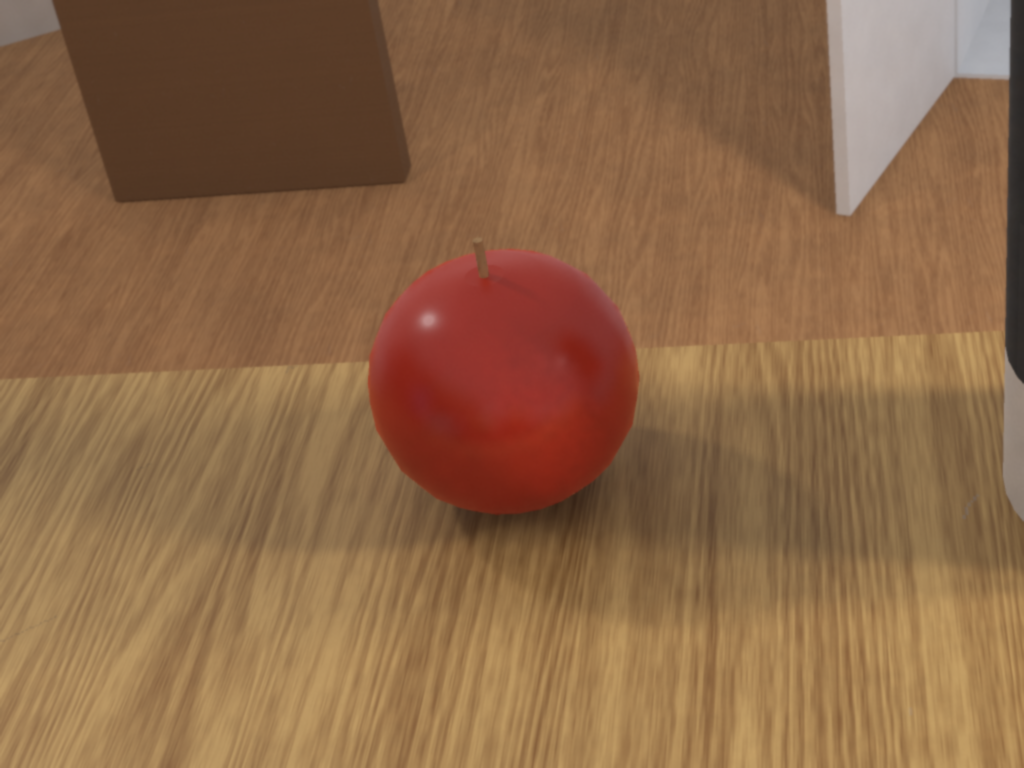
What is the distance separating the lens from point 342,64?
1.844 metres

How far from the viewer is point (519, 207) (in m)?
1.841

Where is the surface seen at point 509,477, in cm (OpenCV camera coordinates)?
(-0.1, 2.3, 42.1)

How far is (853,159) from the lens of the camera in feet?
5.580

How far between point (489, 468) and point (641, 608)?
0.049 meters

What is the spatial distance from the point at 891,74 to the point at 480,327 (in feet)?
4.664

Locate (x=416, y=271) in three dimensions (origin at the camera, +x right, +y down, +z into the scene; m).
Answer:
(-0.097, -0.114, 1.764)

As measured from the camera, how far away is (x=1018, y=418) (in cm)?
40.8

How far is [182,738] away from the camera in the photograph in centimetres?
40.4

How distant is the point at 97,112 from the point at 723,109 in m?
0.694

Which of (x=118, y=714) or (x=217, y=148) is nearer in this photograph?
(x=118, y=714)

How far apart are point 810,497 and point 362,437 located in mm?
128

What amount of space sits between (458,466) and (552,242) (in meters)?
1.361

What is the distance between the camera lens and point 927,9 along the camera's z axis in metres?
1.811

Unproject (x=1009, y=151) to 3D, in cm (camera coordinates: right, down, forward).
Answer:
(10.9, -5.1, 38.2)

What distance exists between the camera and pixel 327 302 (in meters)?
1.740

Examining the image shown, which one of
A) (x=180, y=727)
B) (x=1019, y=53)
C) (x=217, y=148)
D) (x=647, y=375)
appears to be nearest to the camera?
(x=1019, y=53)

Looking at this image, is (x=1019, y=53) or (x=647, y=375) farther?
(x=647, y=375)

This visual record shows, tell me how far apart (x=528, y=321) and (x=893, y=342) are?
4.99 inches

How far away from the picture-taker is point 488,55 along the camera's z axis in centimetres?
216.9

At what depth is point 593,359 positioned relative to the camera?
0.421 metres

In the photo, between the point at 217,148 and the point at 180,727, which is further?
the point at 217,148

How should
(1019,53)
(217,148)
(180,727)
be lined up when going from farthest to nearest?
(217,148) → (180,727) → (1019,53)
